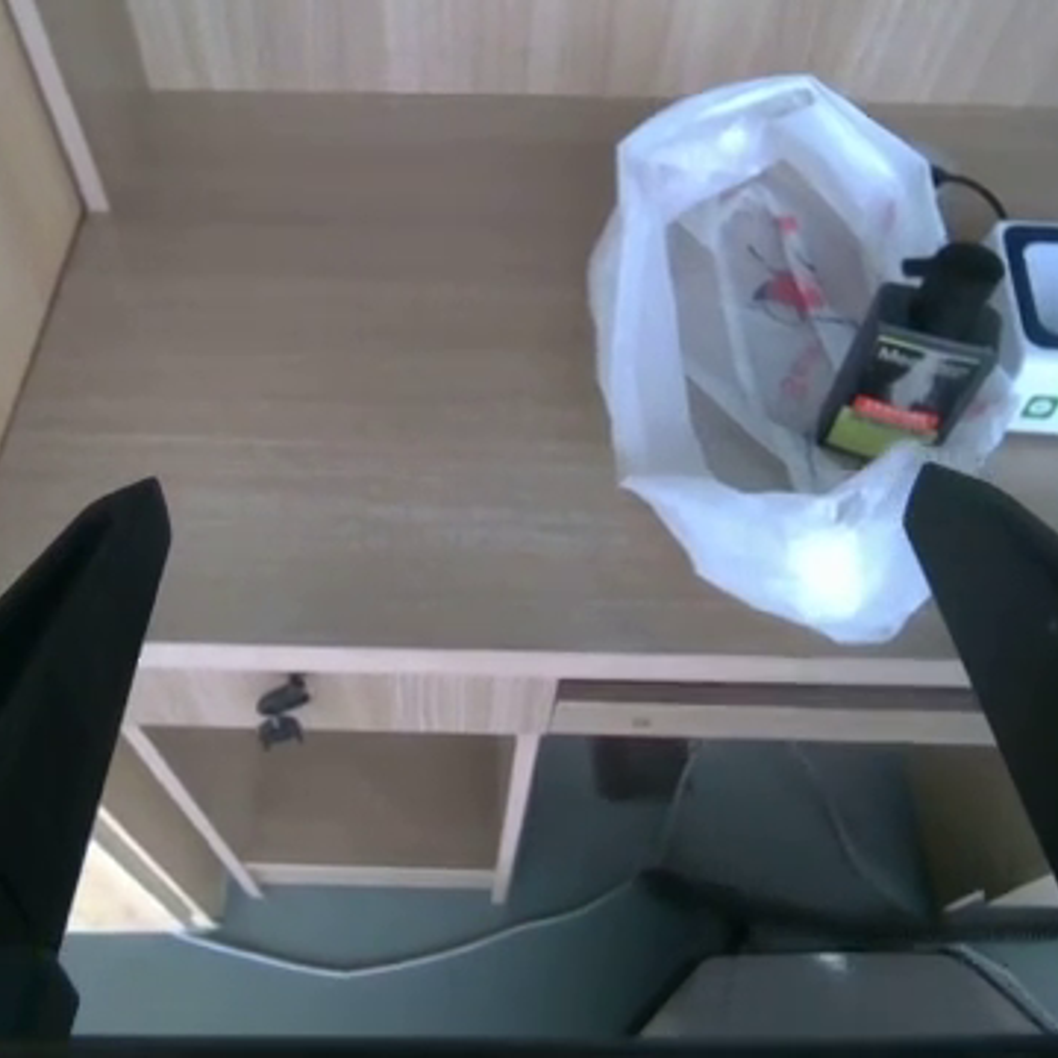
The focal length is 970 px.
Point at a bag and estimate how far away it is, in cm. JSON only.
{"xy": [780, 207], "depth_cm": 61.3}
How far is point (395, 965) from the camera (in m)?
1.032
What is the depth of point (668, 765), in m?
1.144
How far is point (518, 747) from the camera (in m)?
0.666
